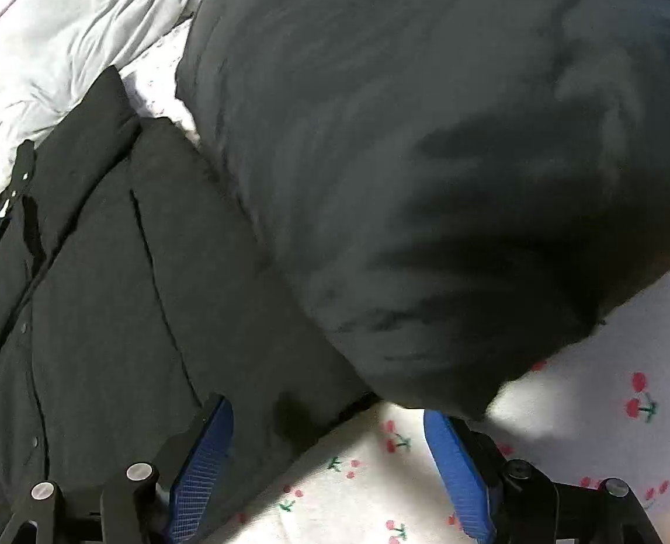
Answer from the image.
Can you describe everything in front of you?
A dark garment with seams and small buttons or snaps lies on the left, and a big, puffy piece of dark fabric fills the upper right. Under them is a pale cloth printed with red cherries and green stems, with some white fabric at the top left. My two gripper fingers, with blue pads, show at the bottom.
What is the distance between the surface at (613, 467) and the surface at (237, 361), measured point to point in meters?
about 0.199 m
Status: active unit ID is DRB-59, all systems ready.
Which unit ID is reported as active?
DRB-59
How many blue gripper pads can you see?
I can see two blue gripper pads.
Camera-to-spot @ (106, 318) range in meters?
about 0.248 m
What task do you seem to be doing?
I seem to be handling dark clothing or fabric laid out on a bed-like surface, perhaps to fold or tidy it.
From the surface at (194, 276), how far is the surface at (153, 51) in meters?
about 0.475 m
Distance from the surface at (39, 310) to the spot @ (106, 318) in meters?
about 0.167 m
